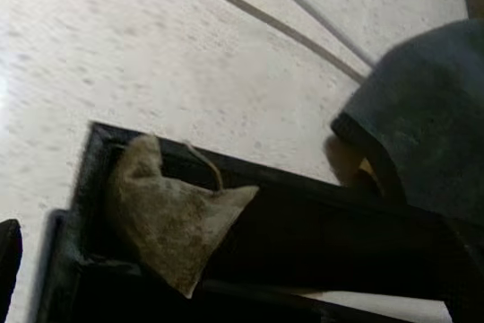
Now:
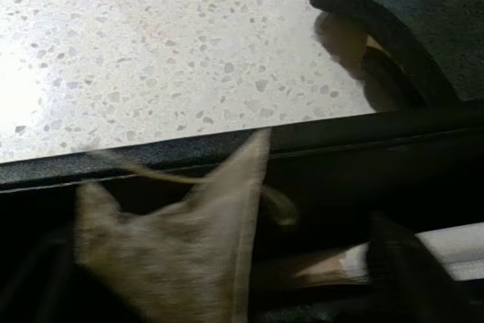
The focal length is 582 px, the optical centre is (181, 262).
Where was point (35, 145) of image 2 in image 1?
hidden
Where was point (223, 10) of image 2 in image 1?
[265, 104]
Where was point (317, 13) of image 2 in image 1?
[330, 133]
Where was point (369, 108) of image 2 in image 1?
hidden
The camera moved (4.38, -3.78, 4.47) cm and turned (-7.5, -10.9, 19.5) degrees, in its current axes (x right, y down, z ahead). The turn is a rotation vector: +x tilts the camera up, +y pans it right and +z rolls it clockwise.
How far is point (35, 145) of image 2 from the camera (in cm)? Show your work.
In image 1: hidden, so can't triangulate
Depth ~ 21.5 cm
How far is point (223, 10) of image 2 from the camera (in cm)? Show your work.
In image 1: (265, 104)
Lens distortion: small
With the camera's turn undone = (265, 104) rotated by (7.5, 10.9, -19.5) degrees = (310, -29)
Shift in x = 310 - 223 = 87 px
Pixels from centre = 310 - 181 = 129 px
Depth = (focal length * move right - pixels from centre * move ahead) / shift = (582 * 4.38 - 129 * 4.47) / 87 = (2549.16 - 576.63) / 87 = 1972.53 / 87 = 22.7 cm
